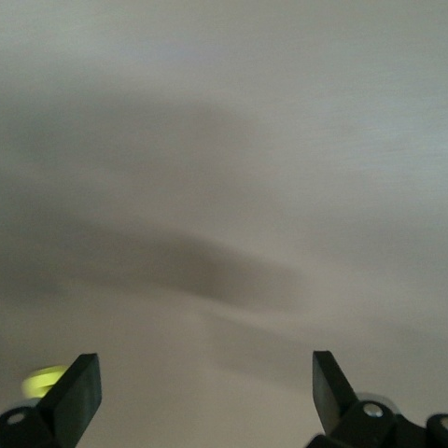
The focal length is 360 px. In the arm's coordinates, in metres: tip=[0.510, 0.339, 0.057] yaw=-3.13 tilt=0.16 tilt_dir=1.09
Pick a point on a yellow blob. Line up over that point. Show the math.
Yellow blob: at (40, 380)
Spot straight below the gripper: (219, 299)
Error right in the picture ≈ -0.118 m
Error up in the picture ≈ -0.057 m
Picture right, in the arm's axes = (cos(yaw), sin(yaw)) = (cos(-3.13), sin(-3.13)) = (-1.000, -0.012)
Picture up, in the arm's axes = (-sin(yaw), cos(yaw)) = (0.012, -1.000)
Move = error right × picture right + error up × picture up = -0.118 × (-1.000, -0.012) + (-0.057) × (0.012, -1.000) = (0.117, 0.058) m
Goal = tip + move = (0.510, 0.339) + (0.117, 0.058) = (0.627, 0.397) m
Length of the move = √(0.117² + 0.058²) = 0.131 m
Lined up before moving (within 0.02 m)? 0.131 ≥ 0.02, so no
